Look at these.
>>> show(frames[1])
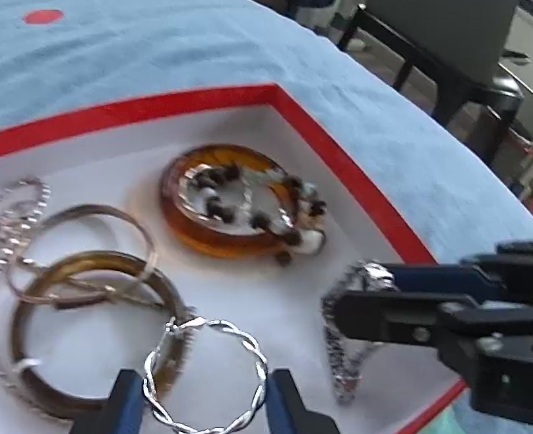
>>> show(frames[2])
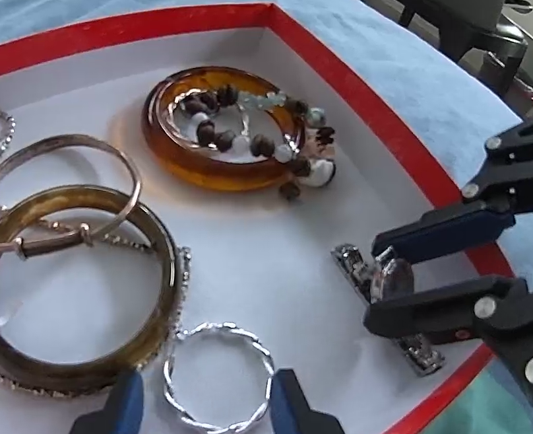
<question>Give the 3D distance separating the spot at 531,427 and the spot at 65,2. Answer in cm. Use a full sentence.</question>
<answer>The estimated distance from the spot at 65,2 to the spot at 531,427 is 37.8 cm.</answer>
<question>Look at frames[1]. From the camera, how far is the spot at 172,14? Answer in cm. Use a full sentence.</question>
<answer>The depth of the spot at 172,14 is 39.0 cm.</answer>
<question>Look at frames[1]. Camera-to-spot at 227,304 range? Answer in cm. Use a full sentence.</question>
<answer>The z-distance from the camera to the spot at 227,304 is 18.2 cm.</answer>
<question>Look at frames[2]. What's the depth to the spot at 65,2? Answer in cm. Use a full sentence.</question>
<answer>The spot at 65,2 appears at a camera distance of 24.7 cm.</answer>
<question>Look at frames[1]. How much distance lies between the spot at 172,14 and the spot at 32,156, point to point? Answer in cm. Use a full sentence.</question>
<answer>A straight line from the spot at 172,14 to the spot at 32,156 would be 27.5 cm long.</answer>
